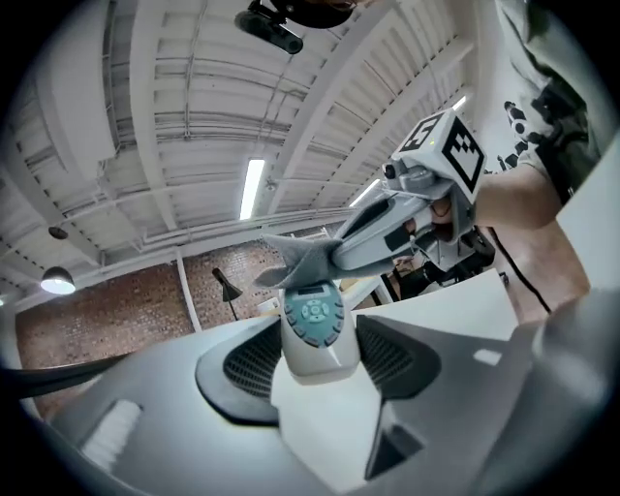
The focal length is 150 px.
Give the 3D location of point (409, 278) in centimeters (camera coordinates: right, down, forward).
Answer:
(94.7, 32.8, 126.8)

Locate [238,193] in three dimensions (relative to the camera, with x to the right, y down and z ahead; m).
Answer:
(-1.382, -0.973, 2.485)

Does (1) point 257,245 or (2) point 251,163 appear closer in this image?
(2) point 251,163

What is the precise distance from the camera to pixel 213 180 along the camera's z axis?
1958 mm

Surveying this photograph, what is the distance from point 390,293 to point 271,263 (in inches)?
98.33

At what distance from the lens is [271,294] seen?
282.8 cm

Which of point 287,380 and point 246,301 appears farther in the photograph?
point 246,301

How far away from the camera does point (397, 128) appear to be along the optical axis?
101.26 inches

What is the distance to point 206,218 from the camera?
8.380ft

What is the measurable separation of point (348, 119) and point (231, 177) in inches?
87.39

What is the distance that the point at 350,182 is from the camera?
4.04 m

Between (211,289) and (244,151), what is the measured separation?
94.82 inches

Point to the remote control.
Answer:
(312, 325)

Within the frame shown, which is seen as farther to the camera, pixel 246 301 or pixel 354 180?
pixel 354 180

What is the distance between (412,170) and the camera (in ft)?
0.39

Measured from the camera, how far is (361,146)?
2.73m

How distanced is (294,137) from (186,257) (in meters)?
2.88

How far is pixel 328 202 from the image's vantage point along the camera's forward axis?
441.5 cm
